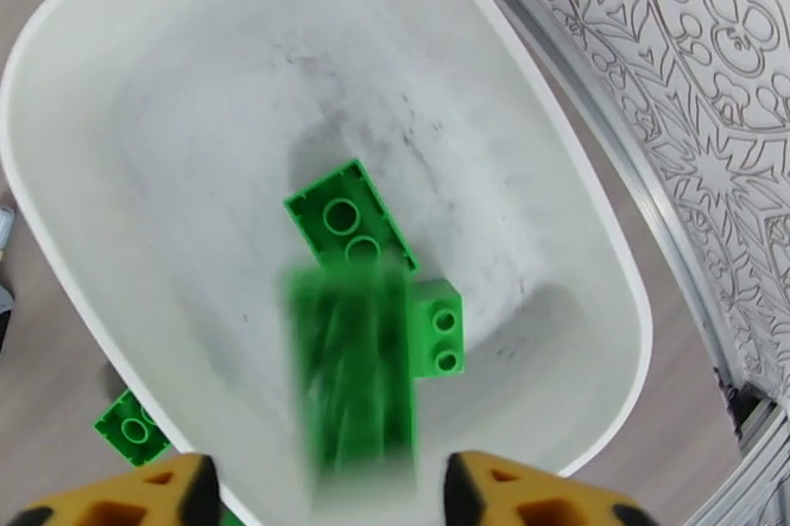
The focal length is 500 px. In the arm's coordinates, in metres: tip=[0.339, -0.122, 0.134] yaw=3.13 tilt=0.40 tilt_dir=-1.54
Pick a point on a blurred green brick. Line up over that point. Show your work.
Blurred green brick: pixel (355, 375)
Where the gripper would land: (350, 367)
Gap right in the picture: about 0.002 m
Gap up in the picture: about -0.003 m
Picture right, in the arm's axes = (cos(yaw), sin(yaw)) = (cos(3.13), sin(3.13)) = (-1.000, 0.012)
Picture up, in the arm's axes = (-sin(yaw), cos(yaw)) = (-0.012, -1.000)
Move = gap right * picture right + gap up * picture up = 0.002 * (-1.000, 0.012) + (-0.003) * (-0.012, -1.000) = (-0.002, 0.003) m
Target = tip + move = (0.339, -0.122) + (-0.002, 0.003) = (0.337, -0.119) m
Length of the move = sqrt((-0.002)^2 + 0.003^2) = 0.004 m
Lined up already (within 0.02 m)? 0.004 < 0.02, so yes
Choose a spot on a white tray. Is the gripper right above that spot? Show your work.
White tray: pixel (177, 67)
Where the gripper would land: (350, 367)
Gap right in the picture: about -0.071 m
Gap up in the picture: about 0.110 m
Picture right, in the arm's axes = (cos(yaw), sin(yaw)) = (cos(3.13), sin(3.13)) = (-1.000, 0.012)
Picture up, in the arm's axes = (-sin(yaw), cos(yaw)) = (-0.012, -1.000)
Move = gap right * picture right + gap up * picture up = -0.071 * (-1.000, 0.012) + 0.110 * (-0.012, -1.000) = (0.070, -0.111) m
Target = tip + move = (0.339, -0.122) + (0.070, -0.111) = (0.409, -0.233) m
Length of the move = sqrt(0.070^2 + (-0.111)^2) = 0.131 m
Lined up (within 0.02 m)? 0.131 >= 0.02, so no
